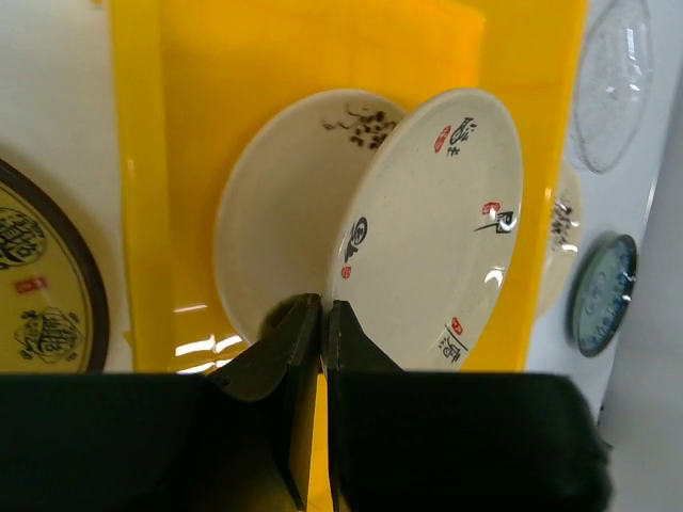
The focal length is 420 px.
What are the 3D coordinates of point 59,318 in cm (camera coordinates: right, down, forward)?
(-10.8, 2.2, 15.9)

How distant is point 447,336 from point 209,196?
0.145 metres

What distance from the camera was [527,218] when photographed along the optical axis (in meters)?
0.269

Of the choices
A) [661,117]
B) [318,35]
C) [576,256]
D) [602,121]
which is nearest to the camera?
[318,35]

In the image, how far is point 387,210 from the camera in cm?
17.1

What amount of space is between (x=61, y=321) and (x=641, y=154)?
0.592 metres

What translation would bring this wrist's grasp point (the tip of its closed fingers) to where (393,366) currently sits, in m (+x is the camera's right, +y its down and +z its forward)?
(0.017, 0.005, -0.063)

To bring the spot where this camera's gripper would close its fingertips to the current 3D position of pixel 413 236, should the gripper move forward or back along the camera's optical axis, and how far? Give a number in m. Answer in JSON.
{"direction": "forward", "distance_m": 0.044}

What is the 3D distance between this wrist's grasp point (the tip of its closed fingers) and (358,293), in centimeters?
2.6

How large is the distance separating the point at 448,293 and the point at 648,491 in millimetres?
714

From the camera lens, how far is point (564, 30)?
0.239 meters

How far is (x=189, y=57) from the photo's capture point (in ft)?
0.559

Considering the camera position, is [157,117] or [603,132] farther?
[603,132]

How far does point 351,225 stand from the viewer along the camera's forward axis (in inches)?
5.52

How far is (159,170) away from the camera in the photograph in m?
0.121

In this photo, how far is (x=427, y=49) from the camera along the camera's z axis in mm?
248

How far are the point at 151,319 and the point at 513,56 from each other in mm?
258

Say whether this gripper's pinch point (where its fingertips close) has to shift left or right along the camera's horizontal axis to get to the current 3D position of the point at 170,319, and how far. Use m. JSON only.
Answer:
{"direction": "left", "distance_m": 0.049}

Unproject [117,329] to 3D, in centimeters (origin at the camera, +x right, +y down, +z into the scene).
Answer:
(-9.6, 3.0, 17.9)

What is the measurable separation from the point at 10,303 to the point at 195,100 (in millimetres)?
105

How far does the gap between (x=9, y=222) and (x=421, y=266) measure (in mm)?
167

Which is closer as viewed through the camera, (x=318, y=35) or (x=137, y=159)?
(x=137, y=159)

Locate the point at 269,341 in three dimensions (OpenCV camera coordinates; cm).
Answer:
(-1.7, 2.0, 10.0)

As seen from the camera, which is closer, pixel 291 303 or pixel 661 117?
pixel 291 303

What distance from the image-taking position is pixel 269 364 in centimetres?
8.6

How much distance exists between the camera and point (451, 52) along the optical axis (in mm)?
261

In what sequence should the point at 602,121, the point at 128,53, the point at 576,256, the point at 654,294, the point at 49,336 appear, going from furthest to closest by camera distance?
the point at 654,294, the point at 576,256, the point at 602,121, the point at 49,336, the point at 128,53
